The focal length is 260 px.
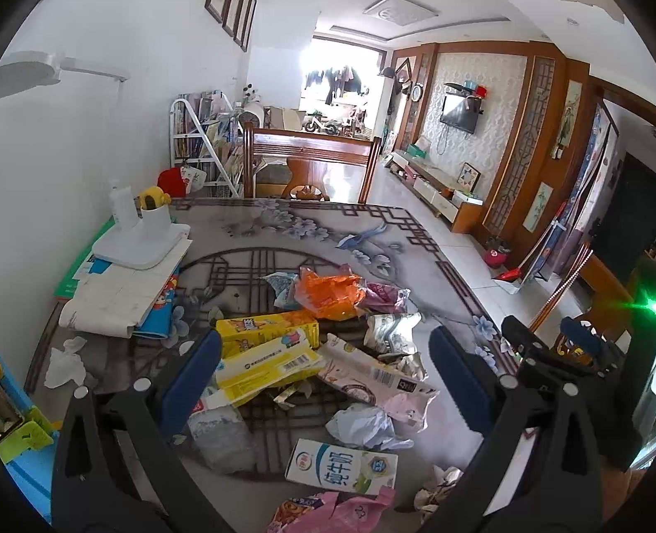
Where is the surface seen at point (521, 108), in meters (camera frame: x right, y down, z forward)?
(1.913, -1.515, 1.590)

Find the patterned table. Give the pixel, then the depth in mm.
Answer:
[370,228], 661 mm

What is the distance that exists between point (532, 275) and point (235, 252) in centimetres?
262.3

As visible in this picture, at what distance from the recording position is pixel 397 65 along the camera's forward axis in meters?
3.761

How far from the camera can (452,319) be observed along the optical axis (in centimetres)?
44.4

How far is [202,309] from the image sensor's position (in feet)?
1.215

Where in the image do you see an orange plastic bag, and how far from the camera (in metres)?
(328, 293), 0.368 metres

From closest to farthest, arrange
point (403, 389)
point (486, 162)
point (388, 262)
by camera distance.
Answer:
point (403, 389), point (388, 262), point (486, 162)

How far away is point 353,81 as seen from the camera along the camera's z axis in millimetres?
4234

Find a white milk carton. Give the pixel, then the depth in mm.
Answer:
[343, 465], 200 mm

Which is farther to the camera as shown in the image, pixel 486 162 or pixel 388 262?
pixel 486 162

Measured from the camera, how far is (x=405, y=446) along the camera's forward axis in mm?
232

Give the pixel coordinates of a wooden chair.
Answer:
(312, 166)

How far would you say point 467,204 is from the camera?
2.337m

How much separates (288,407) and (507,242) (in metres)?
2.634

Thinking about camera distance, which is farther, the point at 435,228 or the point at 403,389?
the point at 435,228

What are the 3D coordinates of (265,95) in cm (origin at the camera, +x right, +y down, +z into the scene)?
(-85.1, -232.6, 284.9)

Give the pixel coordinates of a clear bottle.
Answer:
(223, 436)

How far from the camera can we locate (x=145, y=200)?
381mm

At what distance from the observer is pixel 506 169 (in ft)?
6.516

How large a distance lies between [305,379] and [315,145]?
62.8 cm

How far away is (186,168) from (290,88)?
284.0 cm

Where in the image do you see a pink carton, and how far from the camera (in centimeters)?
(370, 370), 27.6 centimeters
